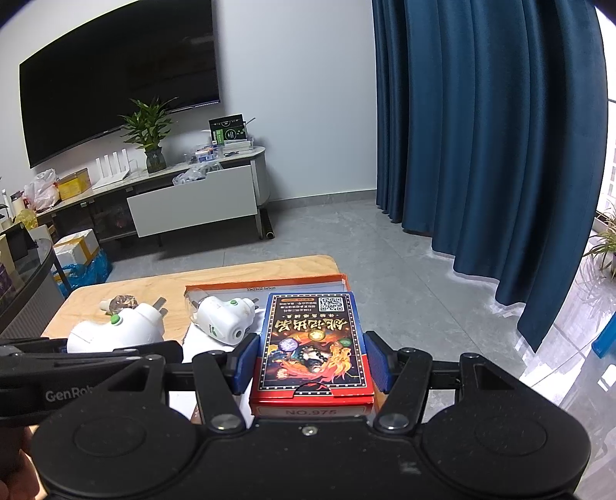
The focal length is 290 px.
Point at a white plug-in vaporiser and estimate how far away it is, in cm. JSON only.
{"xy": [225, 322], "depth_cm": 32.1}
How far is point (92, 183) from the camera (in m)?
1.322
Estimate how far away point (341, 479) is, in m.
0.040
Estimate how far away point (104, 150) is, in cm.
127.0
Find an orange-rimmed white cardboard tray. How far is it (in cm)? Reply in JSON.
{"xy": [195, 342], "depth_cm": 35.2}
